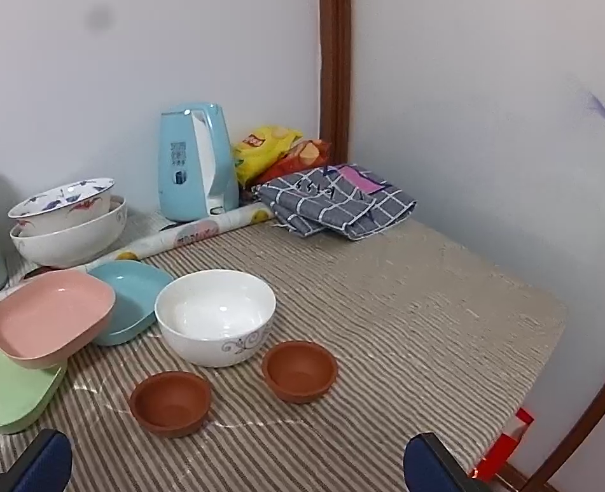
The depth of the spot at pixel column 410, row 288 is 0.544 m.
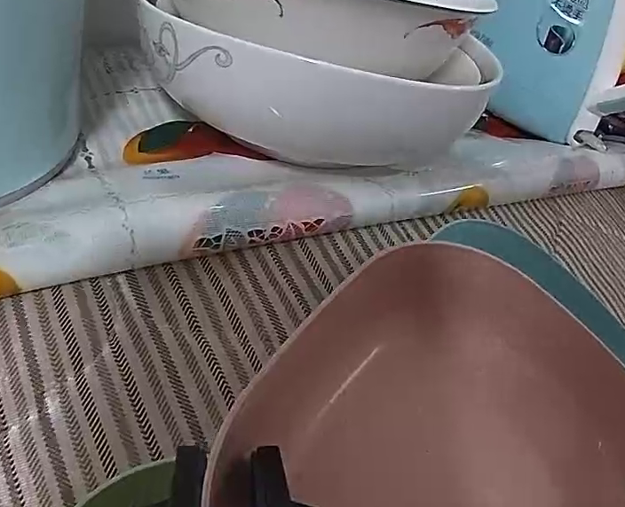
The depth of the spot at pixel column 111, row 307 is 0.195 m.
